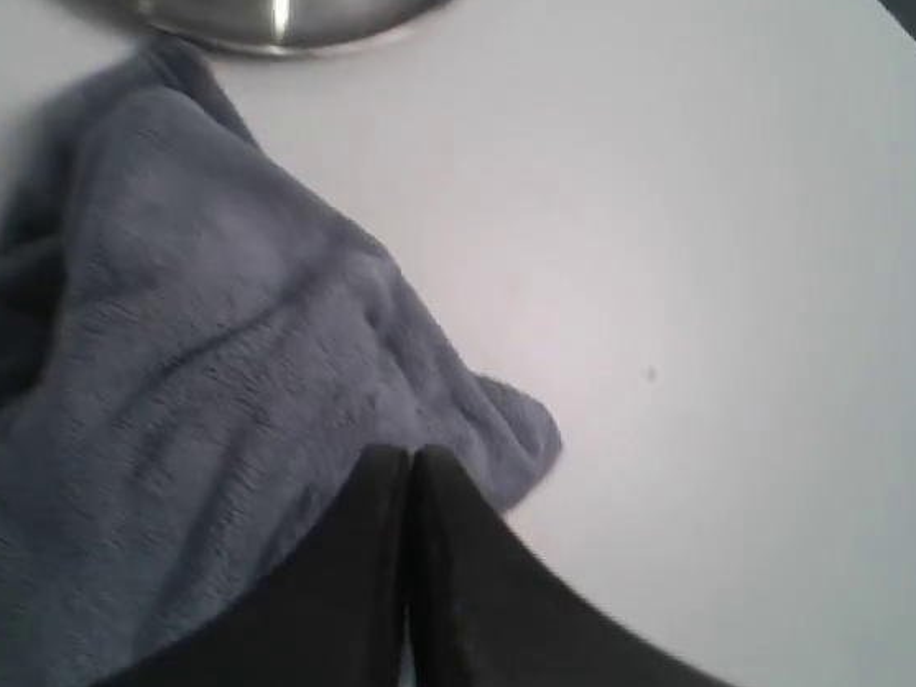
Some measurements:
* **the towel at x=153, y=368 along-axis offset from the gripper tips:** 9.9 cm
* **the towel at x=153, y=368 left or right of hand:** left
